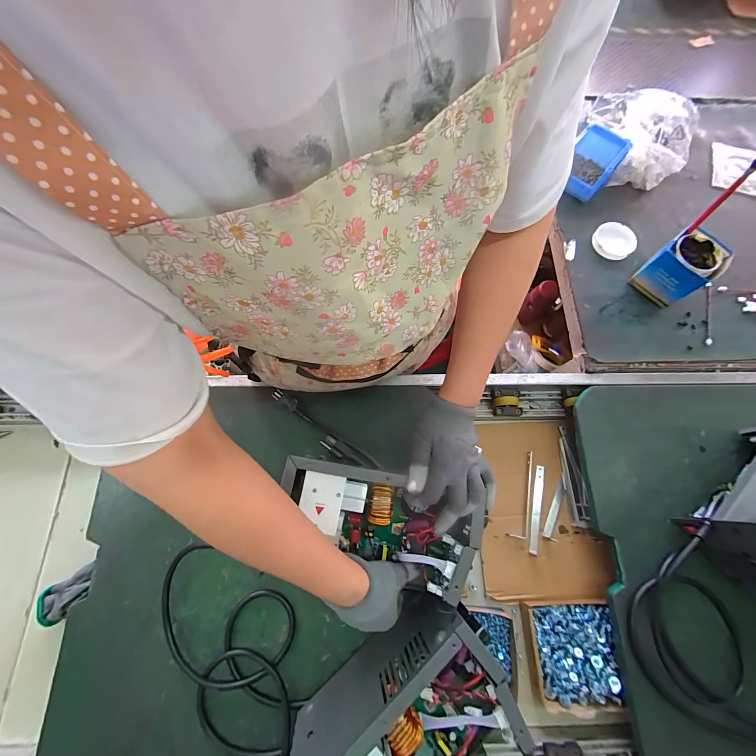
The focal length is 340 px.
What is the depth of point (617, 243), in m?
0.73
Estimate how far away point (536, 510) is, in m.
0.65
